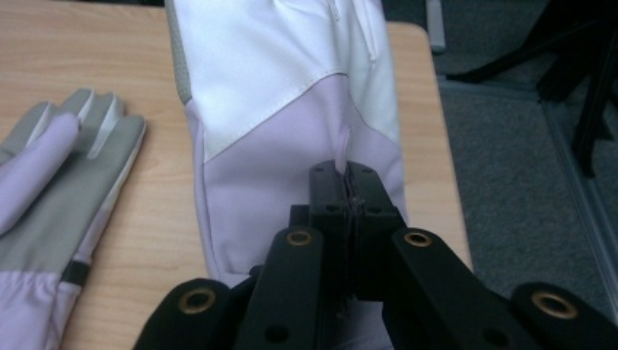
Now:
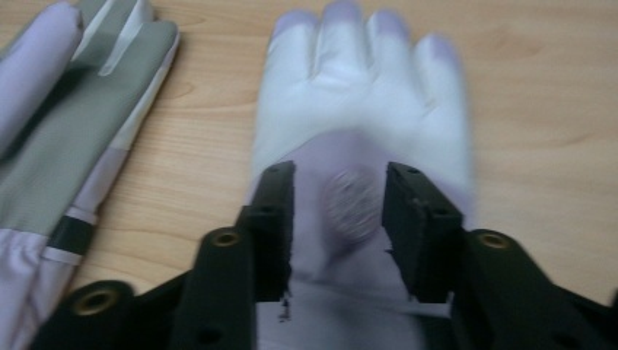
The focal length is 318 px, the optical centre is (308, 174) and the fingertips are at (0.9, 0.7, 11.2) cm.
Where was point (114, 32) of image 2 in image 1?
[96, 125]
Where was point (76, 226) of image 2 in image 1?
[79, 266]
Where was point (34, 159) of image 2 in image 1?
[45, 222]
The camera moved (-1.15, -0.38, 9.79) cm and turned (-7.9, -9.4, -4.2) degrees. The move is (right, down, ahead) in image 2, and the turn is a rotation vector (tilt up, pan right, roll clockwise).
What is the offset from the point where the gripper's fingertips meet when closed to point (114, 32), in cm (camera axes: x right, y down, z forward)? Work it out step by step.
In image 1: (96, 125)
Lens distortion: small
Without the rotation = (96, 125) rotated by (7.9, 9.4, 4.2) degrees = (164, 72)
Shift in x = 164 - 114 = 50 px
Pixels from centre = 164 - 308 = -144 px
Depth = (focal length * move right - pixels from centre * move ahead) / shift = (318 * (-1.15) - (-144) * 9.79) / 50 = (-365.7 - (-1409.76)) / 50 = 1044.06 / 50 = 20.9 cm
Right of the camera ≈ -12.9 cm
Down from the camera ≈ -9.4 cm
From the fingertips = (right, down, depth) - fingertips = (-12.9, -9.4, 20.9) - (0.9, 0.7, 11.2) = (-13.8, -10.1, 9.7) cm
Between the fingers? no
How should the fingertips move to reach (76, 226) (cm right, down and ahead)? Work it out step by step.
In image 1: (79, 266)
Lens distortion: small
Without the rotation = (79, 266) rotated by (7.9, 9.4, 4.2) degrees = (151, 201)
Shift in x = 151 - 76 = 75 px
Pixels from centre = 151 - 308 = -157 px
Depth = (focal length * move right - pixels from centre * move ahead) / shift = (318 * (-1.15) - (-157) * 9.79) / 75 = (-365.7 - (-1537.03)) / 75 = 1171.33 / 75 = 15.6 cm
Right of the camera = (x - centre x) * depth / focal length = (76 - 308) * 15.6 / 318 = -11.4 cm
Down from the camera = (y - centre y) * depth / focal length = (226 - 174) * 15.6 / 318 = 2.6 cm
From the fingertips = (right, down, depth) - fingertips = (-11.4, 2.6, 15.6) - (0.9, 0.7, 11.2) = (-12.3, 1.9, 4.4) cm
Between the fingers? no
